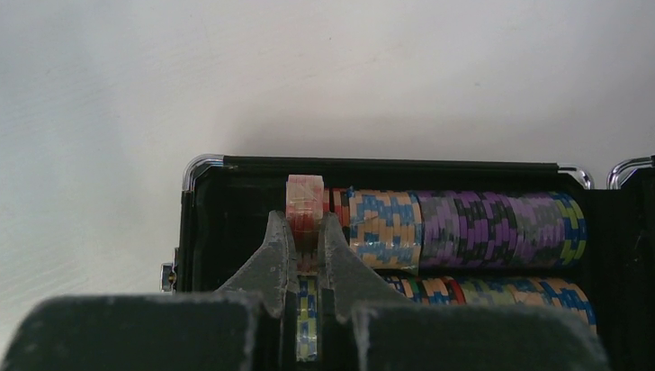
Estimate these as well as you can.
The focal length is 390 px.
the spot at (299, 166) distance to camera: 19.4 cm
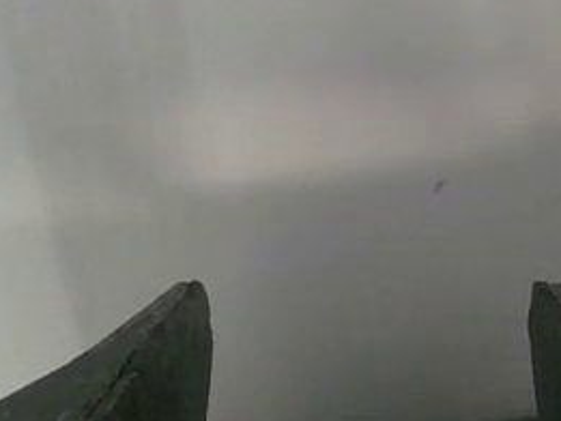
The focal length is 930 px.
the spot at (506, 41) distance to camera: 14.2 cm
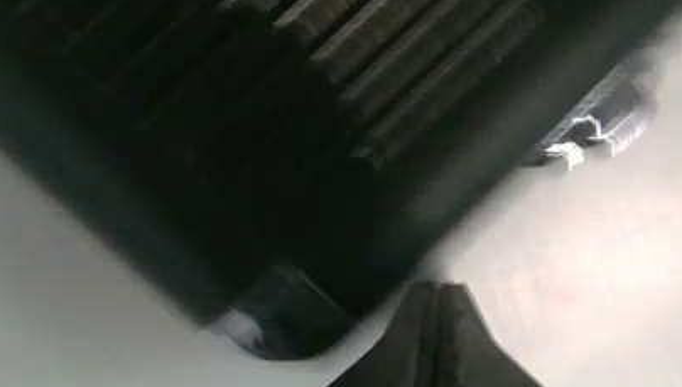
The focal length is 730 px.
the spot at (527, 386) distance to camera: 8.9 cm
